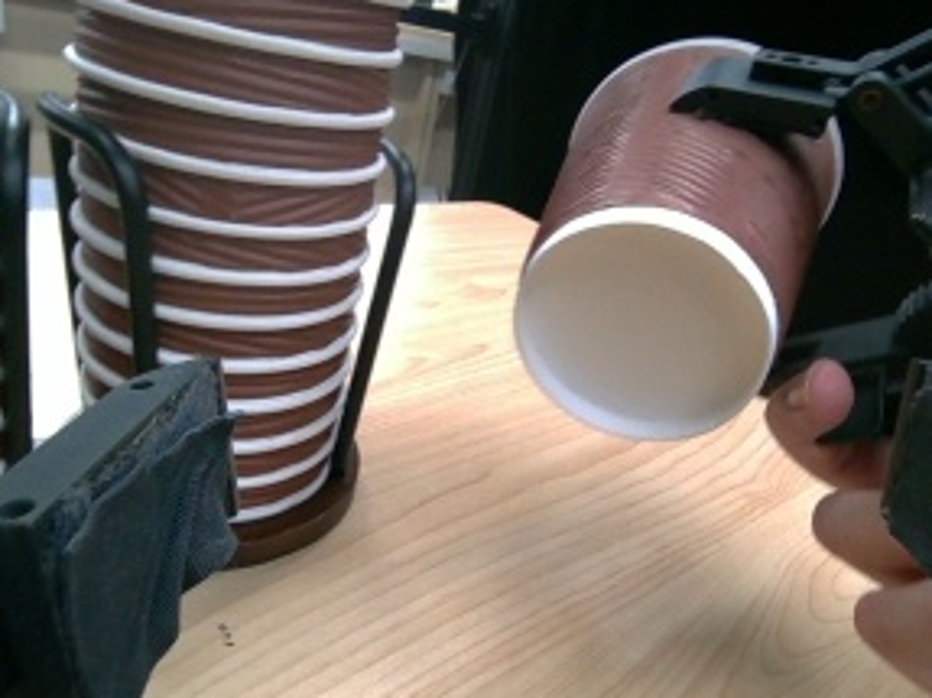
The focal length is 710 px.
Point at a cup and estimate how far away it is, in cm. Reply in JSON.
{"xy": [660, 264], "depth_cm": 15.2}
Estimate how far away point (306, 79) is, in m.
0.17
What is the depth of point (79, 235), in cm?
19.7
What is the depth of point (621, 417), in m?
0.18
